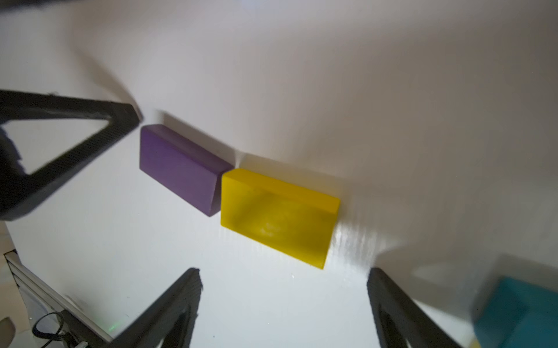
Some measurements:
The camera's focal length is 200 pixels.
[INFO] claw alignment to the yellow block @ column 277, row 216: left: 0.2 cm, up: 2.9 cm
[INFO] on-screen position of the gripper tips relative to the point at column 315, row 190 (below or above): below
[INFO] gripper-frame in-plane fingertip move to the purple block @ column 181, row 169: left: 5.8 cm, up: 3.9 cm
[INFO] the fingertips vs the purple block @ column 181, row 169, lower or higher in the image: lower
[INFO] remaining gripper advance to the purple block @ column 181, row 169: 3.7 cm
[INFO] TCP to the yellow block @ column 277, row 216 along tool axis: 1.2 cm
